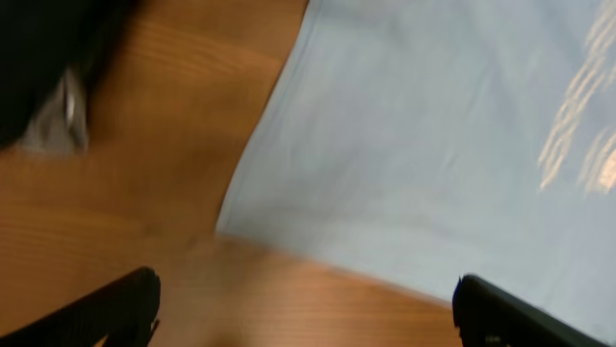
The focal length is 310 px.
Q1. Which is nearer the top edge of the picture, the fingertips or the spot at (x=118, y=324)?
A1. The fingertips

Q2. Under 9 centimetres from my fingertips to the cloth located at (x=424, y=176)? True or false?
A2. False

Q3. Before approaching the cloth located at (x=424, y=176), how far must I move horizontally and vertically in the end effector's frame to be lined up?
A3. Right: 10.4 centimetres; down: 5.3 centimetres

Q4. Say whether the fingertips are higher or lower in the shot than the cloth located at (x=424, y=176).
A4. Lower

